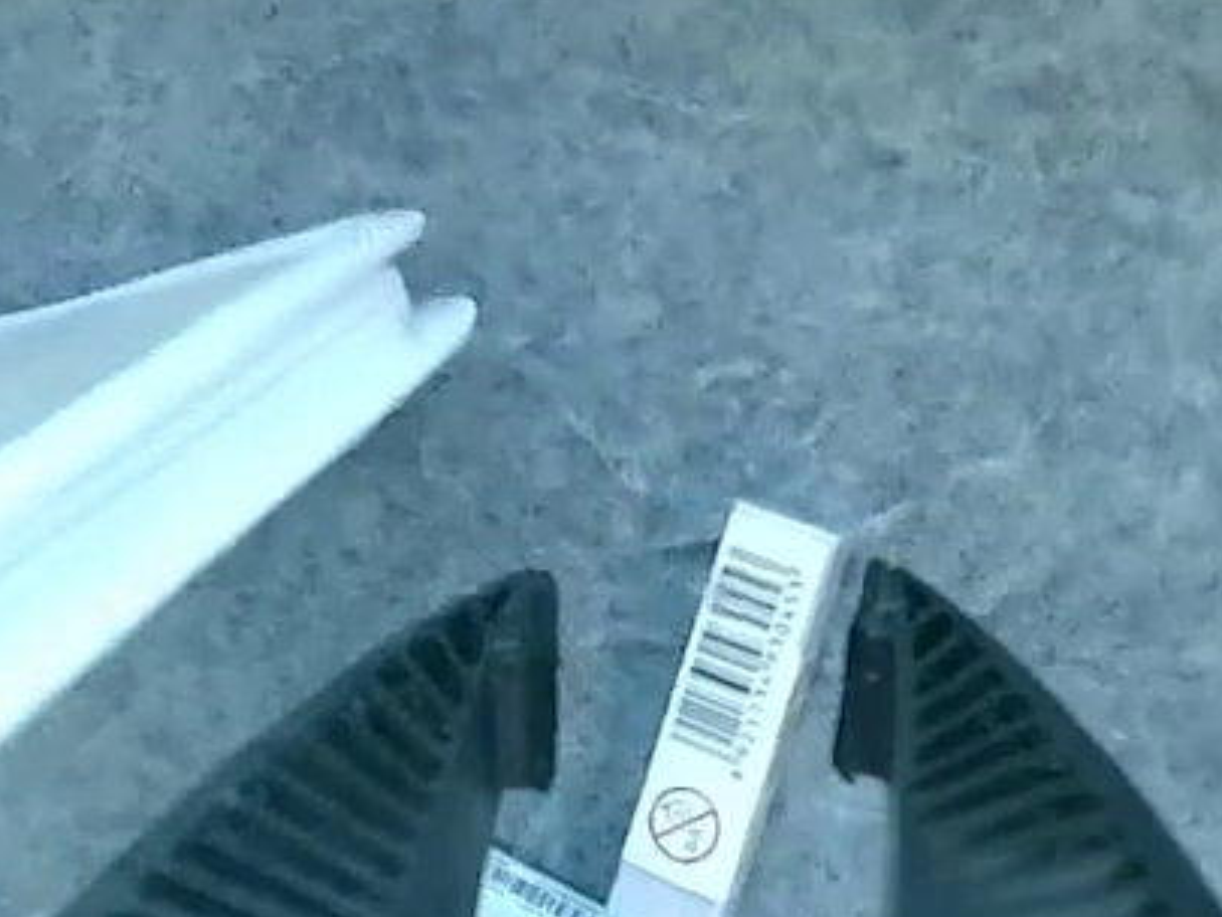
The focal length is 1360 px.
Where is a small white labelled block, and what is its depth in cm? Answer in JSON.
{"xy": [719, 755], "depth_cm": 18.3}
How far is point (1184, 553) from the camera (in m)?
0.185
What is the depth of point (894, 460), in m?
0.197
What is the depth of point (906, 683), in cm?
11.1
